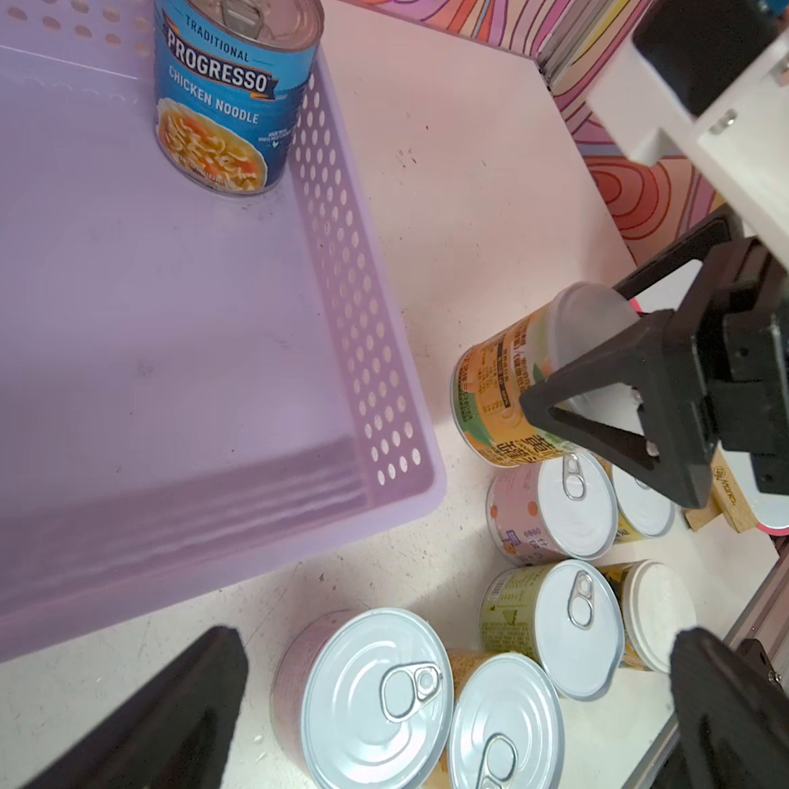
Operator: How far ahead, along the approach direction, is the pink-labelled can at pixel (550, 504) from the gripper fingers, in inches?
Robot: 6.9 in
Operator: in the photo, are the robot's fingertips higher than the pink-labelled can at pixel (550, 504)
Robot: no
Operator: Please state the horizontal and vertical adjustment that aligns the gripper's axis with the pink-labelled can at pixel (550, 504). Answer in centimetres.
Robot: 6.3 cm to the right, 10.7 cm down
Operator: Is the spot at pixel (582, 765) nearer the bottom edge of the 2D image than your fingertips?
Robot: yes
